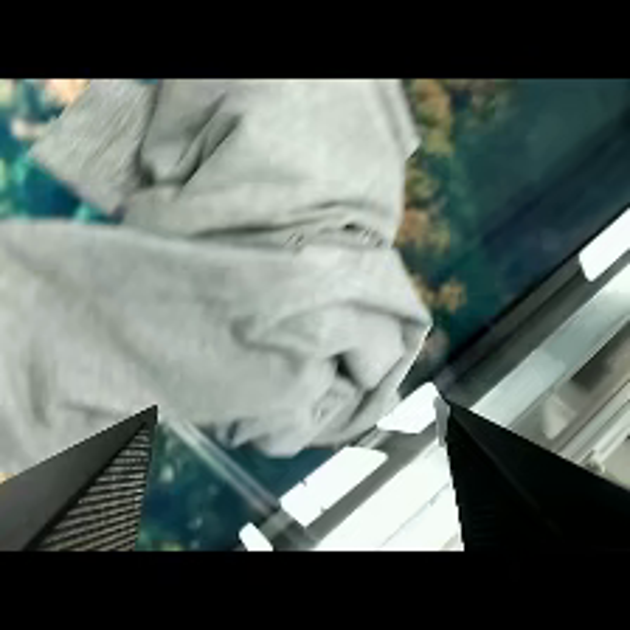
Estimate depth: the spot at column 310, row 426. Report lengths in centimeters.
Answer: roughly 38.7 centimeters
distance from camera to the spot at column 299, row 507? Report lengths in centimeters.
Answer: roughly 39.8 centimeters
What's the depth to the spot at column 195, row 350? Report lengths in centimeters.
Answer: roughly 33.8 centimeters
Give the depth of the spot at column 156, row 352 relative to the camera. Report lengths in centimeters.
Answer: roughly 33.1 centimeters
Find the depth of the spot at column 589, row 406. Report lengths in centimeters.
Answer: roughly 50.8 centimeters
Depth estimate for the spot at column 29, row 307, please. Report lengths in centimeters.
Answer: roughly 30.6 centimeters
